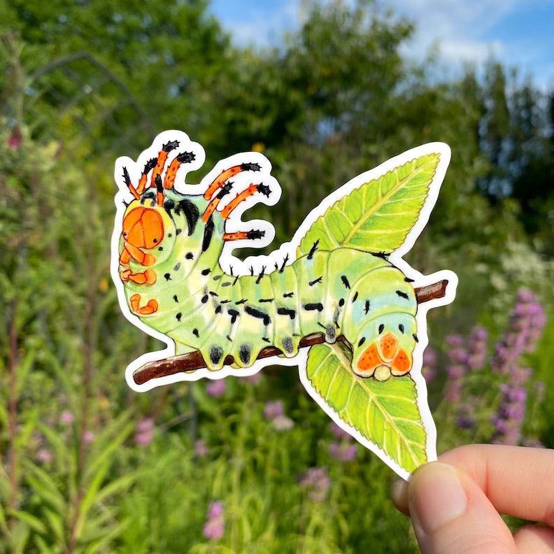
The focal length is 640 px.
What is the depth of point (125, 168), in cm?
17.2
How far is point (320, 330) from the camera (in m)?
0.17
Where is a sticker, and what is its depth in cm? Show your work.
Position in the image: (287, 287)
Endpoints: (117, 206), (422, 349)
Apparent size = sqrt((422 - 117)^2 + (349 - 206)^2) = 337 px
Physical size: about 8.9 cm
Depth = focal length * physical size / apparent size = 640 * 8.9 / 337 = 16.9 cm
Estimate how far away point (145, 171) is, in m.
0.17
